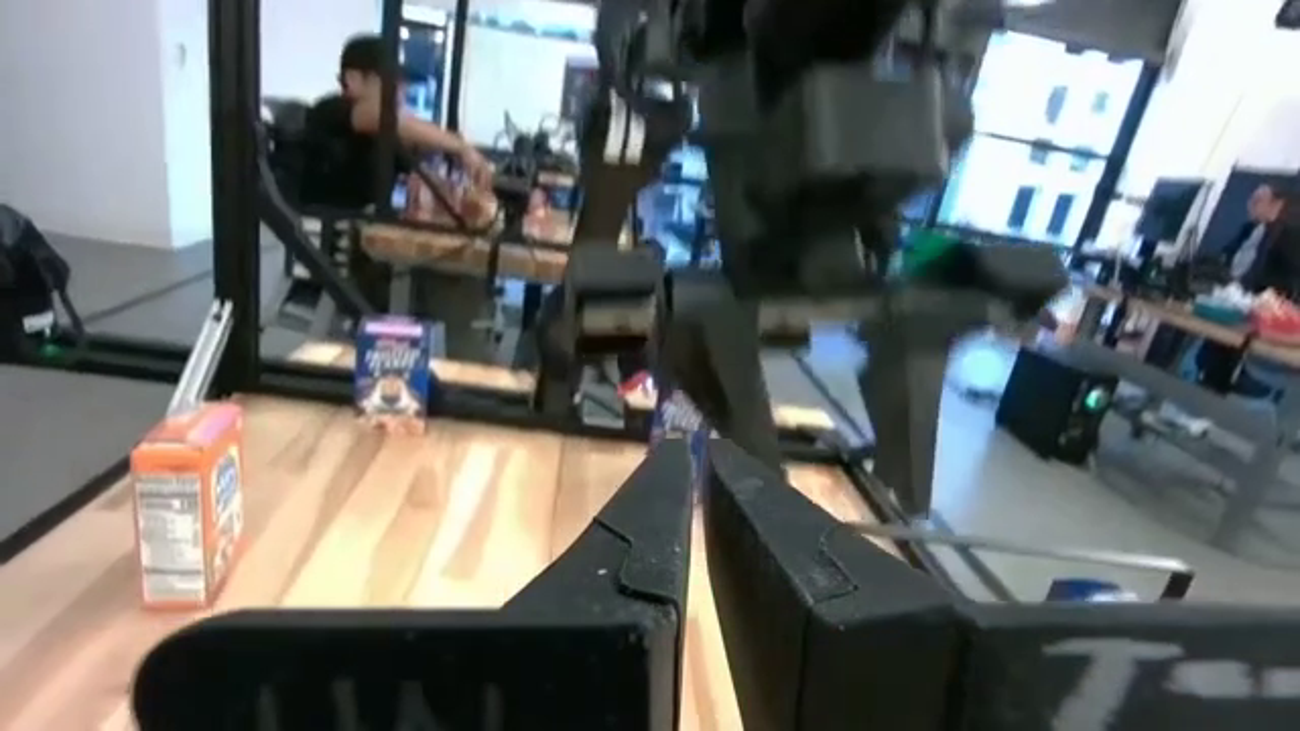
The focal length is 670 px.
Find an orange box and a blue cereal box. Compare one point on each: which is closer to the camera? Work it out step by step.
Orange box: pixel (187, 466), depth ≈ 40.6 cm
Blue cereal box: pixel (395, 382), depth ≈ 69.3 cm
Comparison: 40.6 < 69.3
Closer: orange box
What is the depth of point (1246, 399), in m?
2.922
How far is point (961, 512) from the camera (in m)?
2.684
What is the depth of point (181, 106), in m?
3.822
